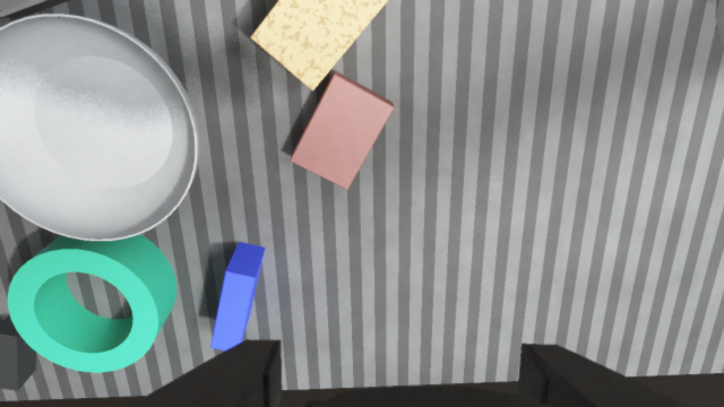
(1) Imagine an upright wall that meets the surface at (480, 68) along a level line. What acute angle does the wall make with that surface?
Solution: 90°
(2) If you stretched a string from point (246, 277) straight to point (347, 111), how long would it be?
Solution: 148 mm
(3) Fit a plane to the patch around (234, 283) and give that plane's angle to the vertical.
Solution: 90°
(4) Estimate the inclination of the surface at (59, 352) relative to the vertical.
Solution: 89°
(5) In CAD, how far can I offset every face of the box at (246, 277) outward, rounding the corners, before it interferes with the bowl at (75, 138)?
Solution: 58 mm
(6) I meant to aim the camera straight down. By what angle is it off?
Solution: 22°
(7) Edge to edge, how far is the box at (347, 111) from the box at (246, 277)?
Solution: 88 mm
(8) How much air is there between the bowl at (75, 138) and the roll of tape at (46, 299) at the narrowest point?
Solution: 8 mm
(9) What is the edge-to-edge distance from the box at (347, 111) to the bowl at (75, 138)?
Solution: 65 mm
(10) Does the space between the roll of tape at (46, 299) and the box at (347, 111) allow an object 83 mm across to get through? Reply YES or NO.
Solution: YES
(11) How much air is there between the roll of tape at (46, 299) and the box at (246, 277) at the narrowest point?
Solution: 44 mm
